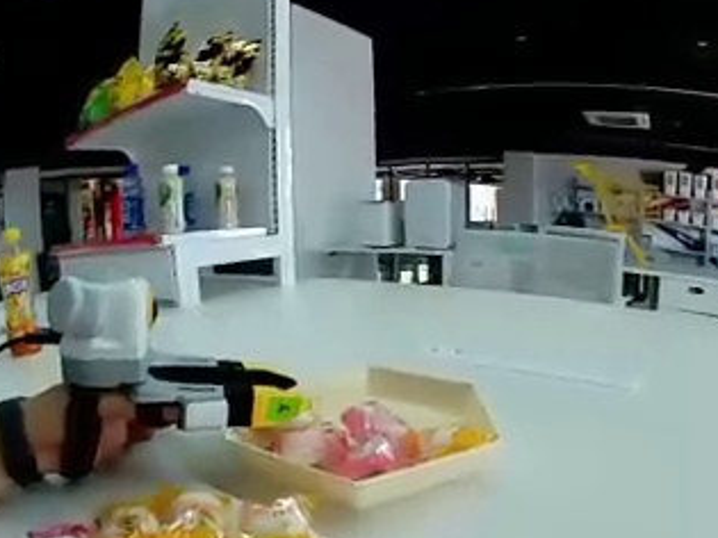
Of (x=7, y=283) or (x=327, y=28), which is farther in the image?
(x=327, y=28)

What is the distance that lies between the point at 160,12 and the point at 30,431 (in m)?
1.706

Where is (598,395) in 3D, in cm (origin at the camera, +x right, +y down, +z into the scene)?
(26.4, 12.6, 46.7)

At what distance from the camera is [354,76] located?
361.5 cm

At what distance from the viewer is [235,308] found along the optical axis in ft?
3.259

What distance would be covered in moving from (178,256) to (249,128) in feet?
1.482

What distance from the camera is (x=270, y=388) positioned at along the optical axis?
0.346 metres

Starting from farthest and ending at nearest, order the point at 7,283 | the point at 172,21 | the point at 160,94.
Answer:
the point at 172,21, the point at 160,94, the point at 7,283

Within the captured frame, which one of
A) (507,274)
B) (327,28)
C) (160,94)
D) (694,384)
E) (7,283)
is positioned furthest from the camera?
(327,28)

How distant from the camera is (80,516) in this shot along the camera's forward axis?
25.1 cm

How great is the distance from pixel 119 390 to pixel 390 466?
0.627ft

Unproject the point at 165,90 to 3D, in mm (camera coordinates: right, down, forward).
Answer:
(-455, -456, 1052)

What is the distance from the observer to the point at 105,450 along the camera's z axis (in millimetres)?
299

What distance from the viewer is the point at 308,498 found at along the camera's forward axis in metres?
0.279

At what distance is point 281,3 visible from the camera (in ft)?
4.125

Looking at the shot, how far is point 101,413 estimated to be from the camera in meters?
0.290

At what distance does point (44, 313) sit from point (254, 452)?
112.1 cm

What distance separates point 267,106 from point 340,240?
2171 mm

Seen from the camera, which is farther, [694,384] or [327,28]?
[327,28]

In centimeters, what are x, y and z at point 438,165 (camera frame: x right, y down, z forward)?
(103.7, -138.3, 617.5)

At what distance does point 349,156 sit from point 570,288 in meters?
2.626

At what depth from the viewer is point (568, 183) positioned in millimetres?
6348
